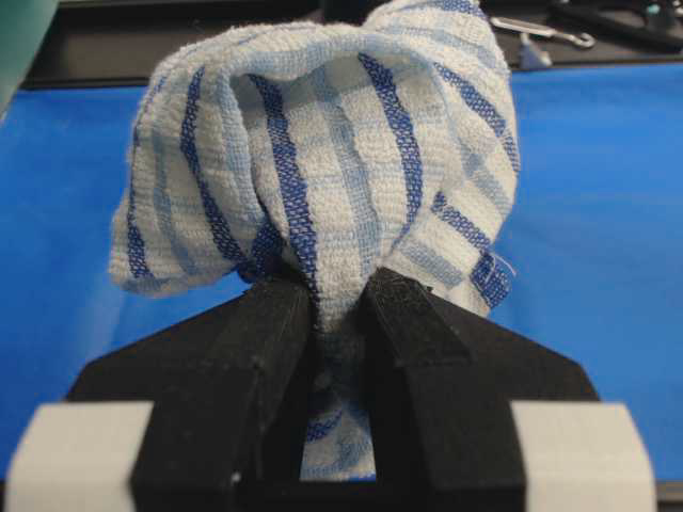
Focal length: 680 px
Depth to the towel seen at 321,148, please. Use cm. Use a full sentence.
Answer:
The estimated depth of the towel seen at 321,148 from the camera is 12.8 centimetres.
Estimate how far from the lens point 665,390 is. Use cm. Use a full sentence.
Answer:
Point 665,390 is at a depth of 8.9 centimetres.
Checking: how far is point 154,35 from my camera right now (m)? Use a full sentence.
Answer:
Along the camera's viewing axis, point 154,35 is 0.759 metres out.
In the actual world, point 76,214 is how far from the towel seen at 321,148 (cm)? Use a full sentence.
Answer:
The vector from point 76,214 to the towel seen at 321,148 has a length of 47.3 centimetres.
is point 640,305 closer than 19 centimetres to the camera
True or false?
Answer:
false
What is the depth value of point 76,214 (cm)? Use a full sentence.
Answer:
Point 76,214 appears at a camera distance of 55.4 centimetres.
